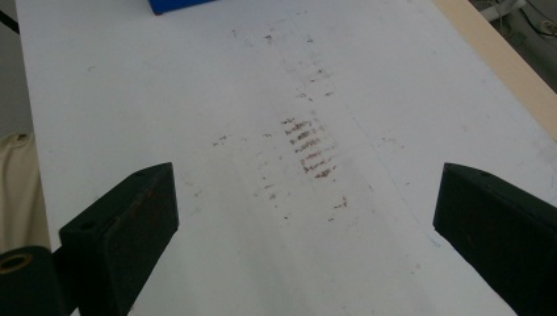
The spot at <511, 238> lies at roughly 0.070 metres from the camera.
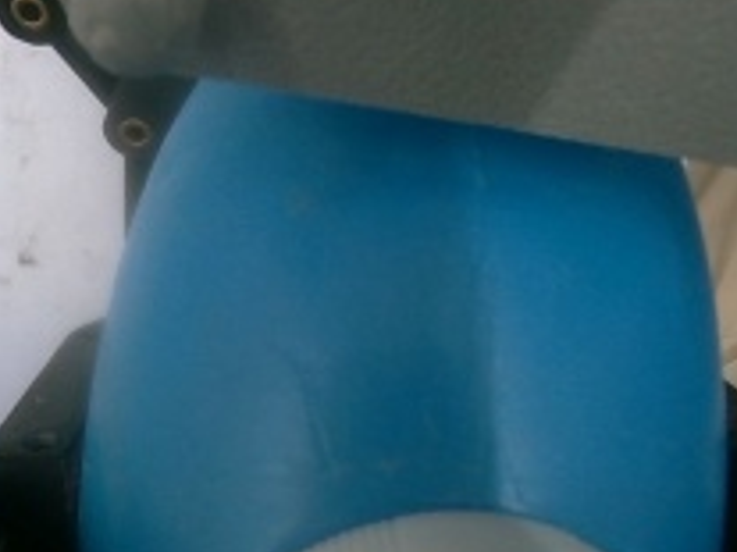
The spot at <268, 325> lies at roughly 0.064 metres from the camera.
